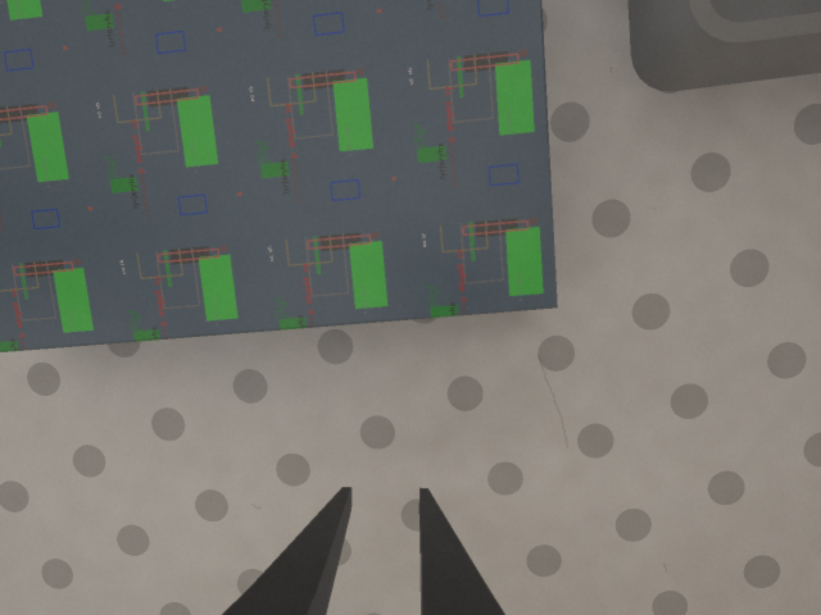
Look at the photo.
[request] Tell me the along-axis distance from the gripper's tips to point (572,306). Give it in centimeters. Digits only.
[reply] 1.6
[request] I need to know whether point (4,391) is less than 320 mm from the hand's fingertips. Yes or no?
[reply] yes
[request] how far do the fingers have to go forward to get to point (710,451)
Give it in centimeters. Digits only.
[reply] 1.5
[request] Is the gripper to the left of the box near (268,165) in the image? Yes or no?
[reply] no
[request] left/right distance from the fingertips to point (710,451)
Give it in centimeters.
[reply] right: 12.9
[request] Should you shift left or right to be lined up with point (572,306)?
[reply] right
